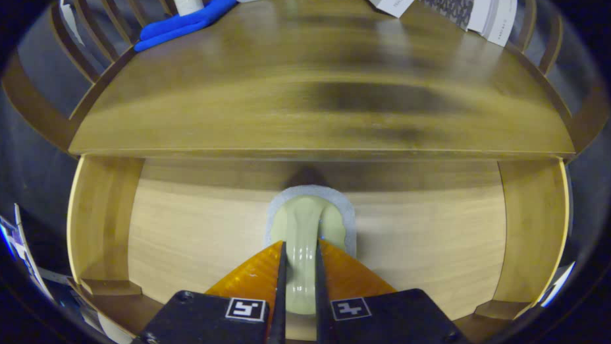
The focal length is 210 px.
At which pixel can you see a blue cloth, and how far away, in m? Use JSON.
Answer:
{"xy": [182, 27], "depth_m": 0.176}

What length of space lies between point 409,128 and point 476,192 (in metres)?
0.177

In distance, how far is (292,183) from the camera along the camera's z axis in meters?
0.209

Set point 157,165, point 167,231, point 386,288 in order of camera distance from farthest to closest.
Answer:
1. point 157,165
2. point 167,231
3. point 386,288

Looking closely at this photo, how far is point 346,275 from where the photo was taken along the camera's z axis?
92mm

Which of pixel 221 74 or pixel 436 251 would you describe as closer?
pixel 221 74

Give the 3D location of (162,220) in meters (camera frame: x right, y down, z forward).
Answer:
(-0.170, 0.070, 0.206)

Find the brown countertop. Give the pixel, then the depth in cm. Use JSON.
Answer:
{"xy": [324, 89], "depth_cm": 11.4}

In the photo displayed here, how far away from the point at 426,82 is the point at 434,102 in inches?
0.81

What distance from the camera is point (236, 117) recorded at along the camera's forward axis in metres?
0.112

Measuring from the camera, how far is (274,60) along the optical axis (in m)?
0.131

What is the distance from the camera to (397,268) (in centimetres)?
16.8

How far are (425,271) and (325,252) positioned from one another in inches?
5.18

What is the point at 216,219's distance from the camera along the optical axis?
20.3 centimetres

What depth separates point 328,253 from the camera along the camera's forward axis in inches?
4.59

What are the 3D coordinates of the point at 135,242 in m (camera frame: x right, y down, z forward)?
(-0.225, 0.114, 0.195)

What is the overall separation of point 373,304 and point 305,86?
0.426ft

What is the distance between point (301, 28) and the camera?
0.499 feet

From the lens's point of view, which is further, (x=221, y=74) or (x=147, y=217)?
(x=147, y=217)
